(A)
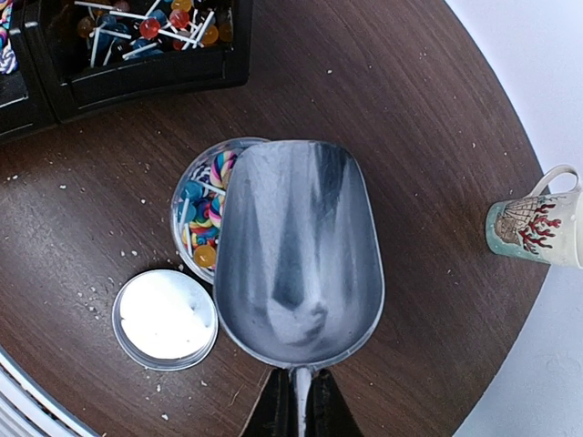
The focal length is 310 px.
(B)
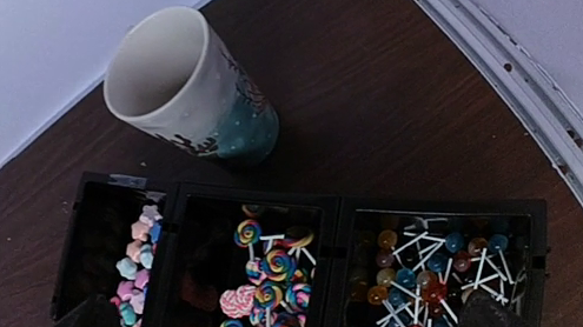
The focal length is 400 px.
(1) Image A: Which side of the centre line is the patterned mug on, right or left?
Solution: Right
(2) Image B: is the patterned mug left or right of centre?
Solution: Left
